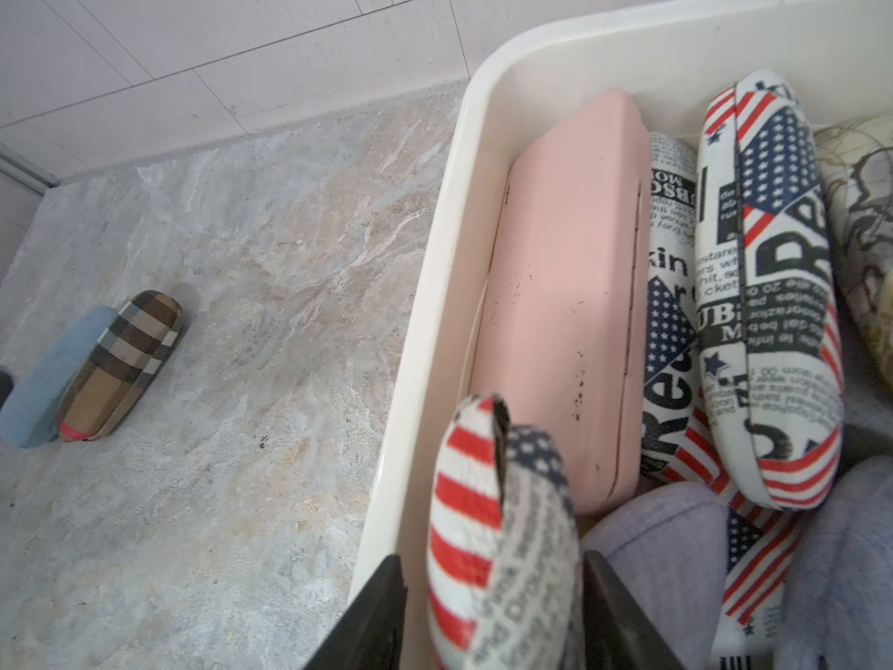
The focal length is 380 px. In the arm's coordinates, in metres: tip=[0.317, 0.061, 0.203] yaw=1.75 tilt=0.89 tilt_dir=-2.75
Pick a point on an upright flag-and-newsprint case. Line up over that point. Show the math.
Upright flag-and-newsprint case: at (502, 534)
Spot straight below the gripper: (489, 569)
Error right in the image ≈ 0.010 m
Error up in the image ≈ 0.008 m
Image right, in the arm's axes = (cos(yaw), sin(yaw)) = (cos(1.75), sin(1.75)) = (-0.178, 0.984)
Image up, in the arm's axes = (-sin(yaw), cos(yaw)) = (-0.984, -0.178)
Move = error right × image right + error up × image up = 0.010 × (-0.178, 0.984) + 0.008 × (-0.984, -0.178) = (-0.010, 0.008) m
New position = tip + move = (0.317, 0.061) + (-0.010, 0.008) = (0.307, 0.069) m
Length of the move = √((-0.010)² + 0.008²) = 0.013 m
Lined up before the move (within 0.02 m)? 0.013 < 0.02, so yes
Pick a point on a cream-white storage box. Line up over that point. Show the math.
Cream-white storage box: at (432, 277)
Spot straight below the gripper: (489, 569)
Error right in the image ≈ -0.028 m
Error up in the image ≈ 0.093 m
Image right, in the arm's axes = (cos(yaw), sin(yaw)) = (cos(1.75), sin(1.75)) = (-0.178, 0.984)
Image up, in the arm's axes = (-sin(yaw), cos(yaw)) = (-0.984, -0.178)
Move = error right × image right + error up × image up = -0.028 × (-0.178, 0.984) + 0.093 × (-0.984, -0.178) = (-0.087, -0.044) m
New position = tip + move = (0.317, 0.061) + (-0.087, -0.044) = (0.230, 0.017) m
Length of the move = √((-0.087)² + (-0.044)²) = 0.097 m
Lined up before the move (within 0.02 m)? 0.097 ≥ 0.02, so no
